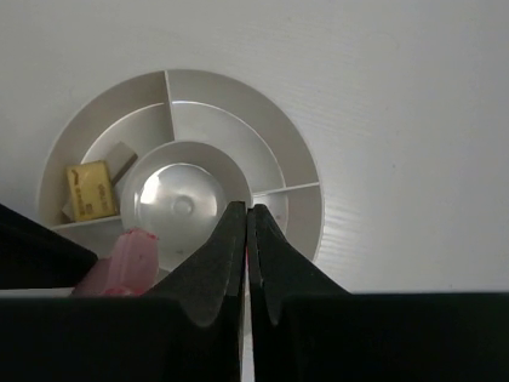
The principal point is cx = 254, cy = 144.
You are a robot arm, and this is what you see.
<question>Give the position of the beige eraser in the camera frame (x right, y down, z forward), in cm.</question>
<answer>(-9.1, 2.6, 26.1)</answer>
